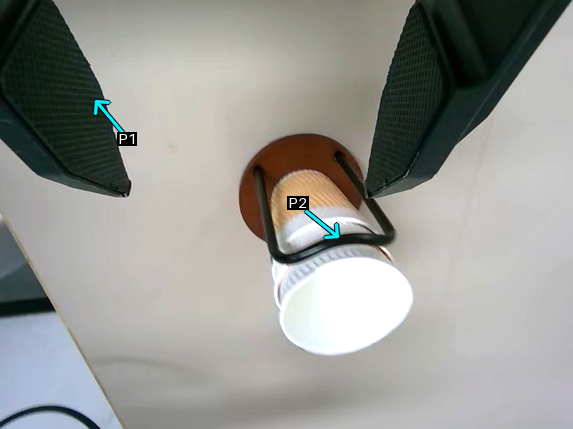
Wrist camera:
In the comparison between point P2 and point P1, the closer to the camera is point P1.
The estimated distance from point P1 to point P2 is 12.8 cm.
